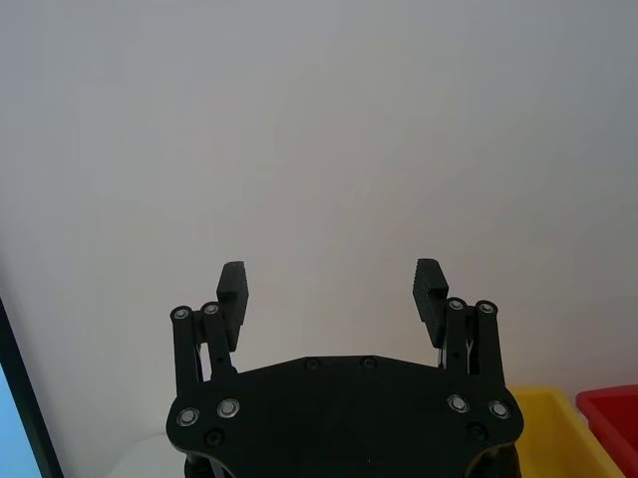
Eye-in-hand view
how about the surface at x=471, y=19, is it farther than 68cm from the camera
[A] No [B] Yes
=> A
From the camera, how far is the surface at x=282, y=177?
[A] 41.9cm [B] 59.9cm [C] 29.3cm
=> A
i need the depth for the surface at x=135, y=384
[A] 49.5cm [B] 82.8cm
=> A
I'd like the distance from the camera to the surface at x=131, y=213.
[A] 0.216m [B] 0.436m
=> B
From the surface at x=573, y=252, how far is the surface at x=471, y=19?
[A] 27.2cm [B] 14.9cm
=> A
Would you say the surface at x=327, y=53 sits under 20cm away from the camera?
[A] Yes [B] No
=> B
